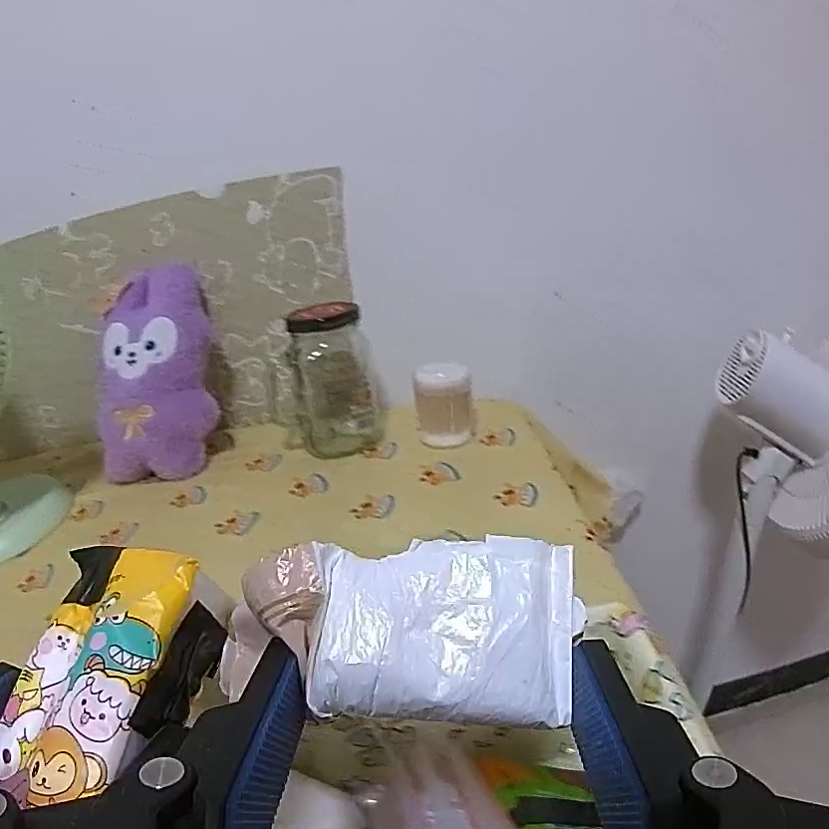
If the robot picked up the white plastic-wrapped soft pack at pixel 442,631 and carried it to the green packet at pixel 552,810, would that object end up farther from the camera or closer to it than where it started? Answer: Farther
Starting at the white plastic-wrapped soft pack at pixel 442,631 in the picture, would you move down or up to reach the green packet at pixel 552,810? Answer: Down
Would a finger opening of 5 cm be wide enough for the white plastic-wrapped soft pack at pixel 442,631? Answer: Yes
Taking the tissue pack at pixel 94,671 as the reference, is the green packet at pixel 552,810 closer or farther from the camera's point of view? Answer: Farther
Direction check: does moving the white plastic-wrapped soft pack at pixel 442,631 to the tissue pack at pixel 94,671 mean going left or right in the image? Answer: Left
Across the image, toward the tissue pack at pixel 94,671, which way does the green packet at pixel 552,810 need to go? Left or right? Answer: Left
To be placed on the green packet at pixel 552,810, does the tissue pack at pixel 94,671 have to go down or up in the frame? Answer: Down
